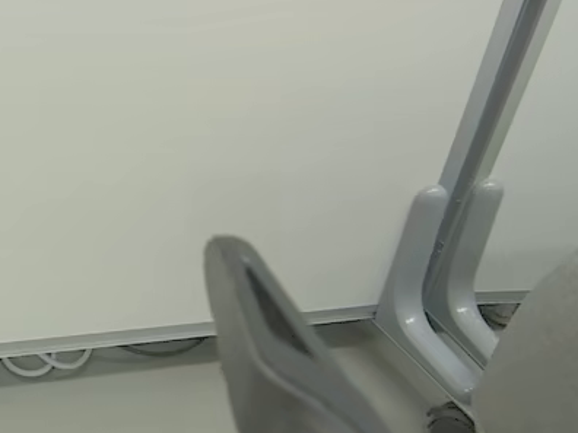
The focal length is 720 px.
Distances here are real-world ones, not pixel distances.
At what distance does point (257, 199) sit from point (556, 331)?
286 millimetres

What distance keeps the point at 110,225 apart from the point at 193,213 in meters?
0.087

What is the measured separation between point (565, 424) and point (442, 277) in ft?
1.140

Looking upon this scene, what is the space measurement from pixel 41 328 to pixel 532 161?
0.594 m

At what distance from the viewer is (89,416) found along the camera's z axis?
0.756m

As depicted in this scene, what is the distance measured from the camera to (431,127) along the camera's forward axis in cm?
82.0

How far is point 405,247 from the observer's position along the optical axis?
0.895 metres

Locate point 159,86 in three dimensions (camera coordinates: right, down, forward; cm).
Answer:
(-11.5, -11.8, 64.0)

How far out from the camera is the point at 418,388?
92.7 cm

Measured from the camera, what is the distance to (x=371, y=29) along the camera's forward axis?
72.0cm

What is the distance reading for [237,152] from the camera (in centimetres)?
71.7

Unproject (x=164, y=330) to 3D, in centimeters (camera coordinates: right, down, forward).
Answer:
(-13.7, 12.6, 79.2)

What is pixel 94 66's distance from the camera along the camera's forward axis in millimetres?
600

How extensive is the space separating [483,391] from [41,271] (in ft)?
1.385

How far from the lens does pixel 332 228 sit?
830 millimetres

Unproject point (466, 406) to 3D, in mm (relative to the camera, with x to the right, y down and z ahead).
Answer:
(180, 201, 842)

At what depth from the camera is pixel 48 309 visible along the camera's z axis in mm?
705
